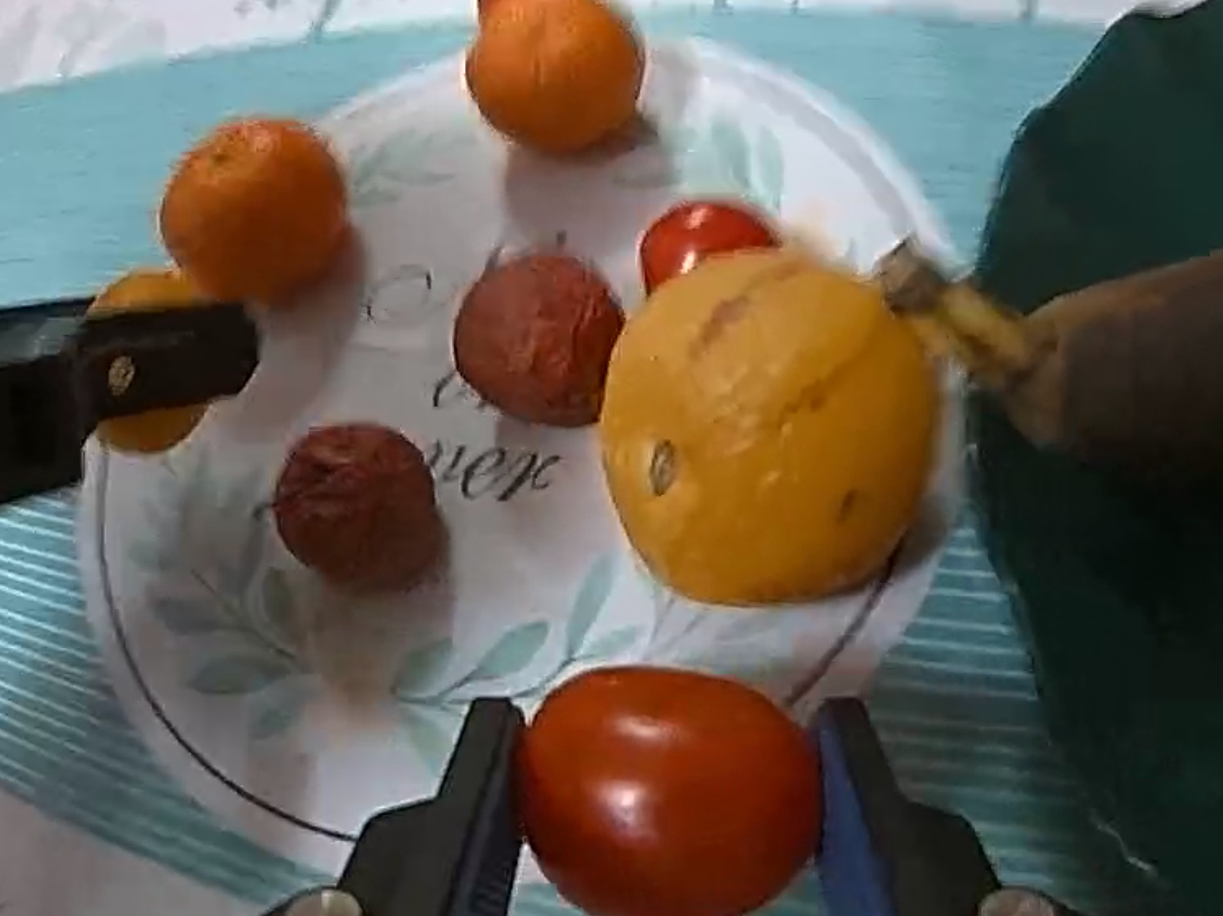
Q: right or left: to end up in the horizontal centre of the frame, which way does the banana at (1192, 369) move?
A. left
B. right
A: A
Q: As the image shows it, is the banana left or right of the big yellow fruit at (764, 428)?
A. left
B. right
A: B
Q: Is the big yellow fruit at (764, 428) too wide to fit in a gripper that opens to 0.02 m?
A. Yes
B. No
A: A
